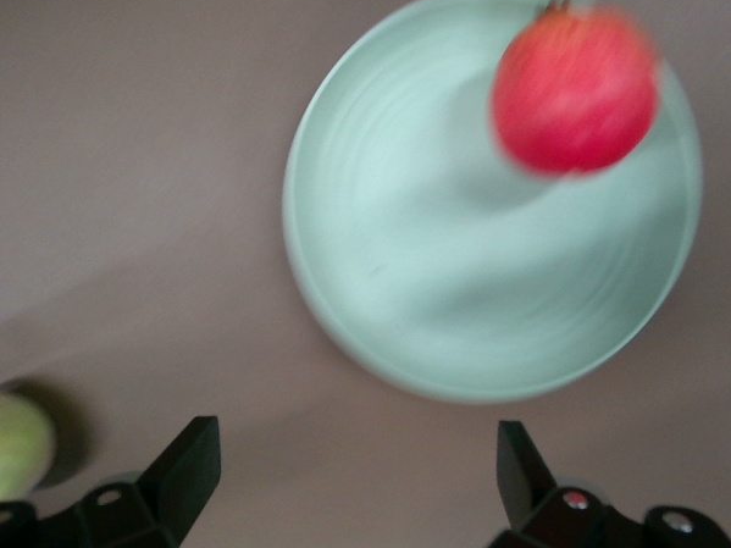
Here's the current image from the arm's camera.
<question>Tell me how far the end effector's fingertips are from the plate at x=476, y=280. In inches, please. Leave out the unit.</question>
<answer>5.9</answer>
